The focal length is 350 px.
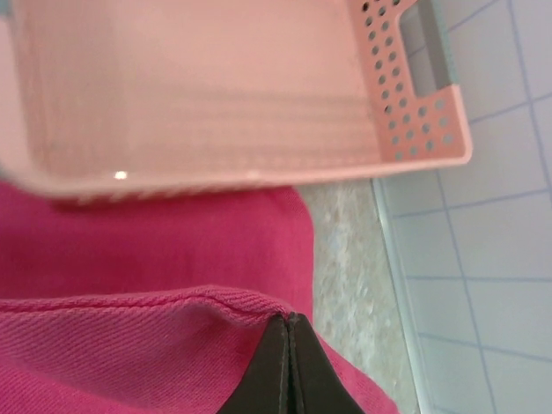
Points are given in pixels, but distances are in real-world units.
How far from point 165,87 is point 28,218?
0.374ft

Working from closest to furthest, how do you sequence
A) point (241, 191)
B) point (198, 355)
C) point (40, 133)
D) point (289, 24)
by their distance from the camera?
point (198, 355)
point (40, 133)
point (241, 191)
point (289, 24)

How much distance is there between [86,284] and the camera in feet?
0.60

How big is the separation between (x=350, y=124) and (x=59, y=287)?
0.836ft

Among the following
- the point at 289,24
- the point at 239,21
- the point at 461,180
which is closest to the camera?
the point at 239,21

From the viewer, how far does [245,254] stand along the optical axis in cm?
23.1

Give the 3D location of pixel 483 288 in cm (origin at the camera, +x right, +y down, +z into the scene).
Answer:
(19.4, 7.6, 31.7)

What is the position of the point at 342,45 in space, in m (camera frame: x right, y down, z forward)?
(0.063, -0.153, 0.326)

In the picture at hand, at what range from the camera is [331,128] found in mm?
302

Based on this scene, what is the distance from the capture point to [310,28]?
0.31m

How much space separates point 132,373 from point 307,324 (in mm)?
72

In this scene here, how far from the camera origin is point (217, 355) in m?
0.12

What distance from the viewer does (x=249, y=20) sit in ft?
0.90

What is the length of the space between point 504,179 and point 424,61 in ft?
0.40

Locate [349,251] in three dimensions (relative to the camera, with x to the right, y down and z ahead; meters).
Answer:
(0.064, 0.038, 0.296)

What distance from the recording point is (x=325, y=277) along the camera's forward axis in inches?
10.94

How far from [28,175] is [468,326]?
0.37m

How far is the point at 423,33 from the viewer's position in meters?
0.29

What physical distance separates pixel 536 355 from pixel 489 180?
15.3cm

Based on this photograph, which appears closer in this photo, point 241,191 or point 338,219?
point 241,191

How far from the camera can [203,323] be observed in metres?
0.11

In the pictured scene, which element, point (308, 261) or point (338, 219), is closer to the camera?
point (308, 261)

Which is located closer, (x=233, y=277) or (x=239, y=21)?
(x=233, y=277)
